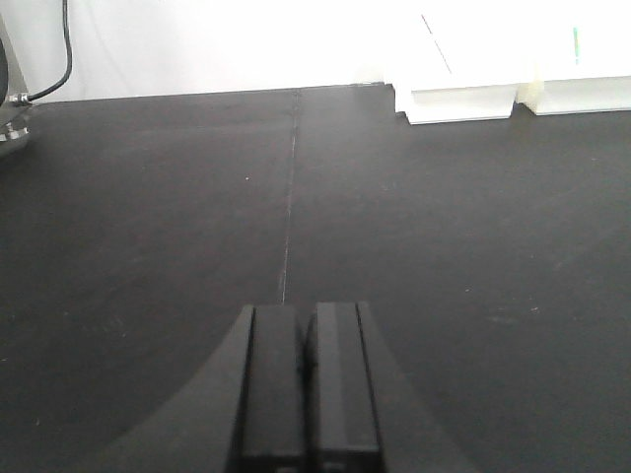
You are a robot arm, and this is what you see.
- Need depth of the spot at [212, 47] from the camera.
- About 80.6 cm from the camera.
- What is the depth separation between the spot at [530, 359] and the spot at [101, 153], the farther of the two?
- 34.8 cm farther.
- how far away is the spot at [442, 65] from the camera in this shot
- 68.3 cm.
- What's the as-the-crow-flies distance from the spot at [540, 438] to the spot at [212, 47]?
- My estimate is 73.0 cm.
